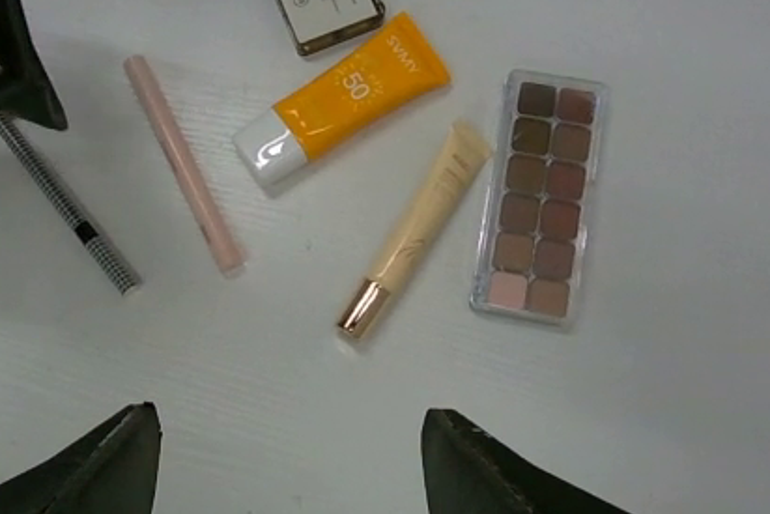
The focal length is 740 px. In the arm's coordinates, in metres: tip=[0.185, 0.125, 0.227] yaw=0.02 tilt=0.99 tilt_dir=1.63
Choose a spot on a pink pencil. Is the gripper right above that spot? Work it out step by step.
Pink pencil: at (228, 257)
Going straight down, the gripper lands at: (320, 421)
Offset right in the image ~ -0.046 m
Offset up in the image ~ 0.084 m
Image right, in the arm's axes = (cos(yaw), sin(yaw)) = (cos(0.02), sin(0.02)) = (1.000, 0.020)
Image up, in the arm's axes = (-sin(yaw), cos(yaw)) = (-0.020, 1.000)
Move = offset right * image right + offset up * image up = -0.046 * (1.000, 0.020) + 0.084 * (-0.020, 1.000) = (-0.048, 0.083) m
Target = tip + move = (0.185, 0.125) + (-0.048, 0.083) = (0.137, 0.208) m
Length of the move = sqrt((-0.048)**2 + 0.083**2) = 0.096 m
Lined up (within 0.02 m)? 0.096 >= 0.02, so no
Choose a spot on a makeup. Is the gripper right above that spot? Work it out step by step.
Makeup: at (552, 116)
Going straight down, the gripper lands at: (320, 421)
Offset right in the image ~ 0.123 m
Offset up in the image ~ 0.157 m
Image right, in the arm's axes = (cos(yaw), sin(yaw)) = (cos(0.02), sin(0.02)) = (1.000, 0.020)
Image up, in the arm's axes = (-sin(yaw), cos(yaw)) = (-0.020, 1.000)
Move = offset right * image right + offset up * image up = 0.123 * (1.000, 0.020) + 0.157 * (-0.020, 1.000) = (0.120, 0.159) m
Target = tip + move = (0.185, 0.125) + (0.120, 0.159) = (0.305, 0.284) m
Length of the move = sqrt(0.120**2 + 0.159**2) = 0.199 m
Lined up (within 0.02 m)? 0.199 >= 0.02, so no
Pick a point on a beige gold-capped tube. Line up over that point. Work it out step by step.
Beige gold-capped tube: at (466, 154)
Going straight down, the gripper lands at: (320, 421)
Offset right in the image ~ 0.077 m
Offset up in the image ~ 0.135 m
Image right, in the arm's axes = (cos(yaw), sin(yaw)) = (cos(0.02), sin(0.02)) = (1.000, 0.020)
Image up, in the arm's axes = (-sin(yaw), cos(yaw)) = (-0.020, 1.000)
Move = offset right * image right + offset up * image up = 0.077 * (1.000, 0.020) + 0.135 * (-0.020, 1.000) = (0.074, 0.137) m
Target = tip + move = (0.185, 0.125) + (0.074, 0.137) = (0.259, 0.262) m
Length of the move = sqrt(0.074**2 + 0.137**2) = 0.156 m
Already lined up (within 0.02 m)? 0.156 >= 0.02, so no
